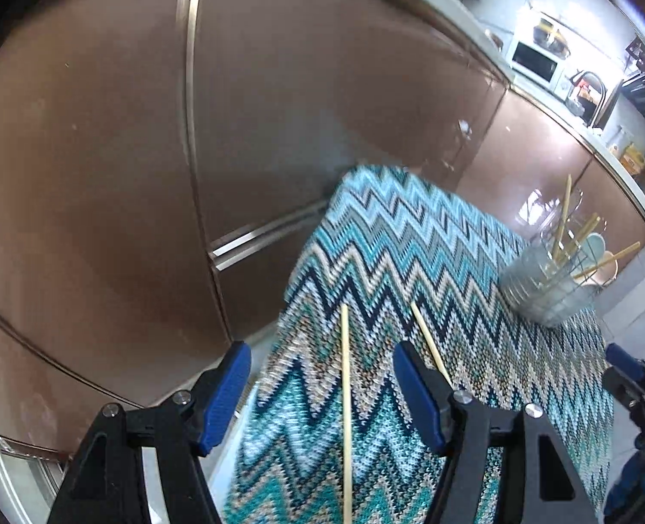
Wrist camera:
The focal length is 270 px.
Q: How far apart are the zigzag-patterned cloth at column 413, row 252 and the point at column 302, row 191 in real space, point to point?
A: roughly 0.17 meters
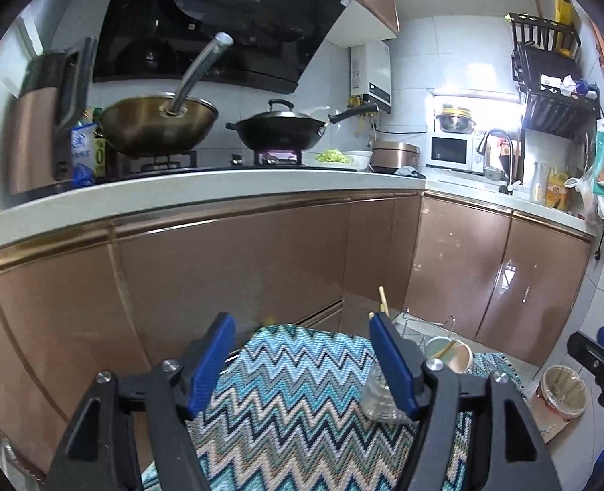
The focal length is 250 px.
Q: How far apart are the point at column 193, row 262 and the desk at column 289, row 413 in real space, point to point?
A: roughly 0.29 meters
